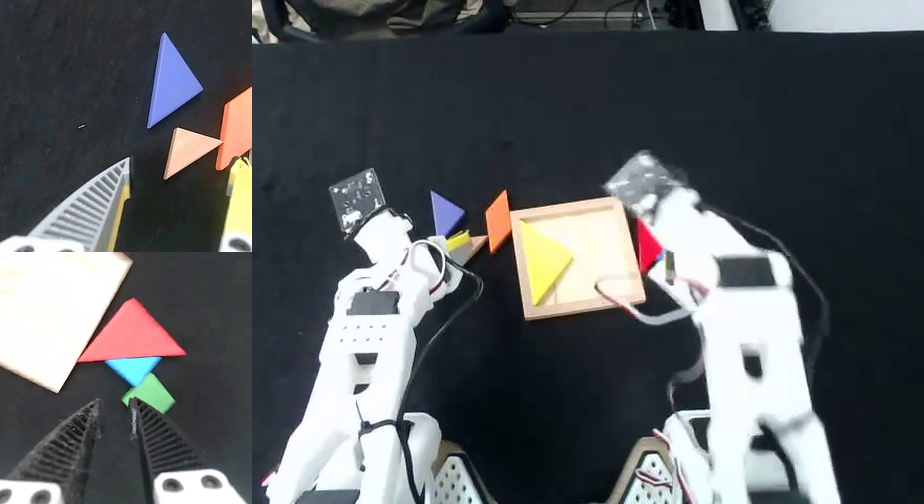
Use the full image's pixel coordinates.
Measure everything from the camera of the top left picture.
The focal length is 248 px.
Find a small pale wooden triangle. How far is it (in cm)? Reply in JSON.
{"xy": [186, 150], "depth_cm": 16.7}
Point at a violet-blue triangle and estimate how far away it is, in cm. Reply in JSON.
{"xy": [173, 82], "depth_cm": 16.5}
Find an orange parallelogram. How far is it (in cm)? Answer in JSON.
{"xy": [242, 123], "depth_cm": 17.9}
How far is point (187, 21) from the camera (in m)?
0.18
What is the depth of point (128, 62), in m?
0.17
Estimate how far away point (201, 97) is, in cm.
17.7
